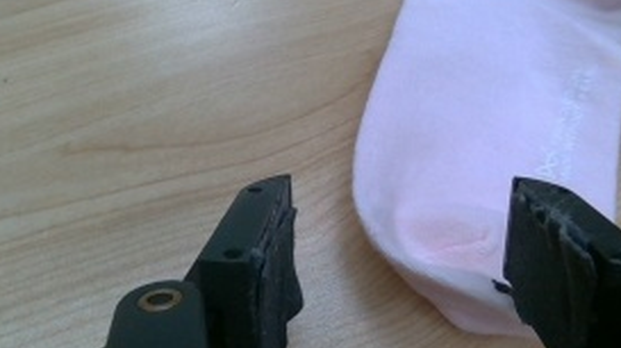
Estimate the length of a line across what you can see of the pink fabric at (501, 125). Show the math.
True size ≈ 8.4 cm
Edges: (372, 97), (618, 152)
Size in the image = √((618 - 372)² + (152 - 97)²) = 252 px
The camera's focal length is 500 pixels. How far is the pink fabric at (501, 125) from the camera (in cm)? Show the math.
Distance from the camera = focal length × true size / size in the image = 500 × 8.4 / 252 = 16.7 cm
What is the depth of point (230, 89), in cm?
14.9
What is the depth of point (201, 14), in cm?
16.0
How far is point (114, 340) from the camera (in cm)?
6.1
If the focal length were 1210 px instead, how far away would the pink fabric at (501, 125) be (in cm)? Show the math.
Distance from the camera = focal length × true size / size in the image = 1210 × 8.4 / 252 = 40.3 cm
